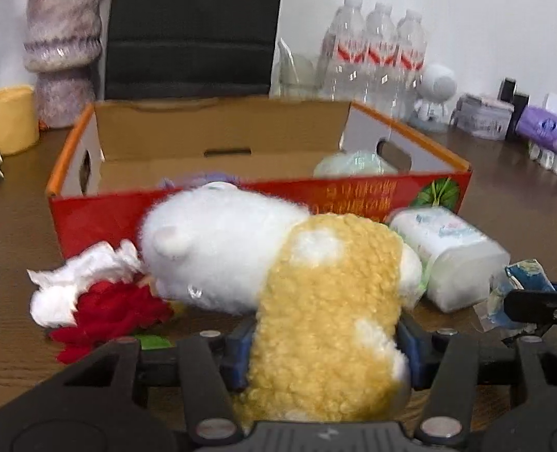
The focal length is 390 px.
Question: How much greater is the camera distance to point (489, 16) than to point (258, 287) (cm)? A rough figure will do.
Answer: Around 53 cm

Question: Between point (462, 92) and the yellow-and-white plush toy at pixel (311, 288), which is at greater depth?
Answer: Point (462, 92)

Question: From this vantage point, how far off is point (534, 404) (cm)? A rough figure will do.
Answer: Around 6 cm

